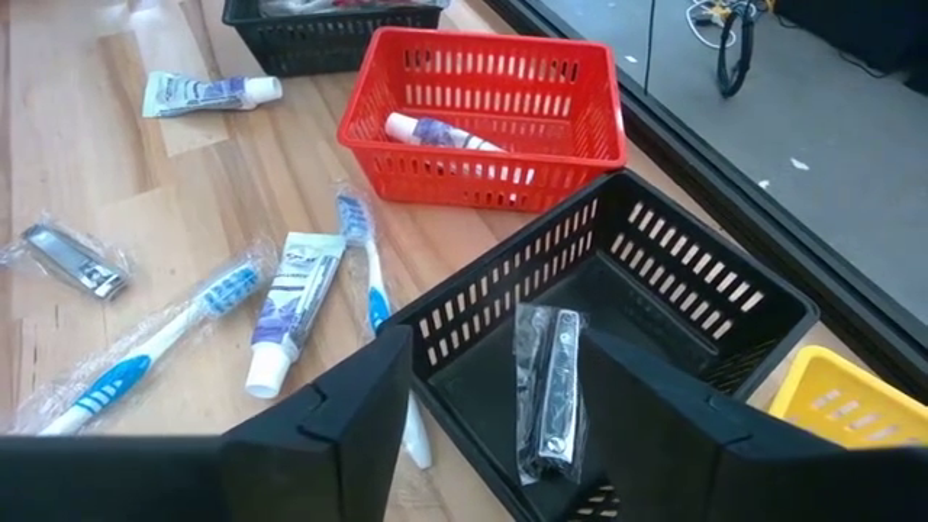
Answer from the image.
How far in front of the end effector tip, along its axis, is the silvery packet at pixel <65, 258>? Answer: 14.5 cm.
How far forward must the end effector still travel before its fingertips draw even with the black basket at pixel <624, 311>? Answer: 13.1 cm.
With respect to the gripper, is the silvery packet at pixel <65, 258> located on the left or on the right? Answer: Left.
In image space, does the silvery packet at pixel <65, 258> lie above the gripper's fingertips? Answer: Yes.
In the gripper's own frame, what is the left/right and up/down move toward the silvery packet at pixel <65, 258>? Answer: Left: 22.9 cm; down: 3.3 cm.
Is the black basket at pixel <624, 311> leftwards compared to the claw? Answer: No.
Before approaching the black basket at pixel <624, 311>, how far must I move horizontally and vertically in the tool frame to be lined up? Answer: Right: 7.7 cm; down: 5.7 cm.
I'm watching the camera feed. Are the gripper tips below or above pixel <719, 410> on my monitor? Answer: Above.
